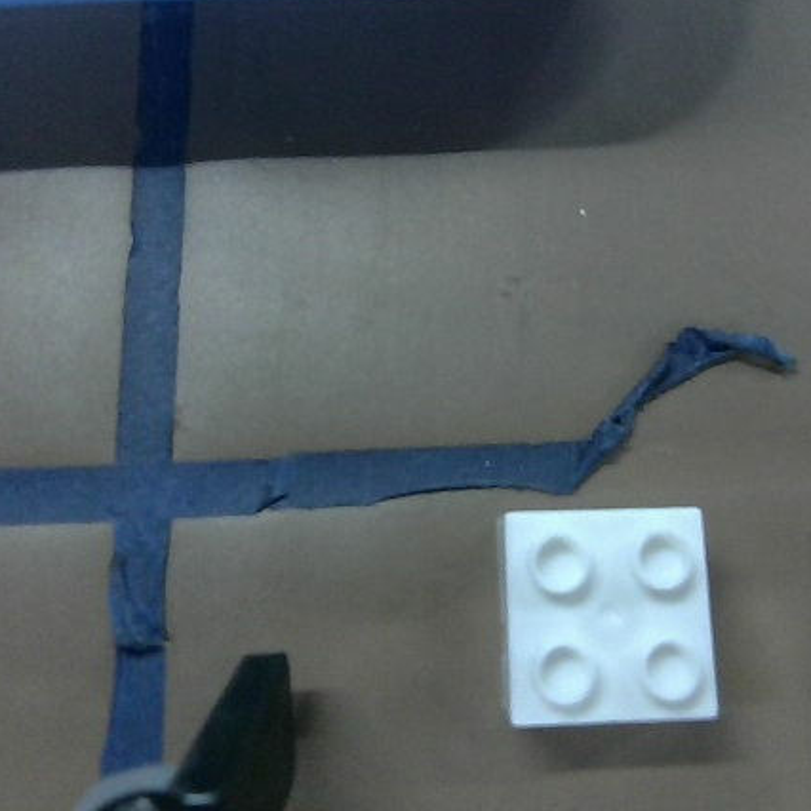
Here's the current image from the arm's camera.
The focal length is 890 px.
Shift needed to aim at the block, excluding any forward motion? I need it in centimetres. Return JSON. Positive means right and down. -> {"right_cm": 0.7, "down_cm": -2.2}
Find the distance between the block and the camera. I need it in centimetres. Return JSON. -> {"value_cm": 14.0}
